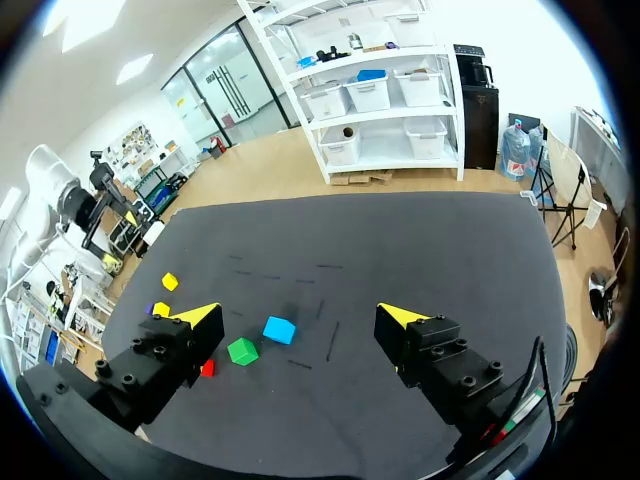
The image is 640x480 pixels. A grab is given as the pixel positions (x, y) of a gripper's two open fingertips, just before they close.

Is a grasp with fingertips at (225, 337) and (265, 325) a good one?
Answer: No

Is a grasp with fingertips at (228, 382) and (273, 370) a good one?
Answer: No

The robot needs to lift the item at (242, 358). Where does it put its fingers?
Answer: [[226, 356], [268, 347]]

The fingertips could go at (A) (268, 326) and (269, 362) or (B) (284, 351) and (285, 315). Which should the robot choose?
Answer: B

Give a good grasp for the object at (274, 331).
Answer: [[275, 351], [289, 313]]

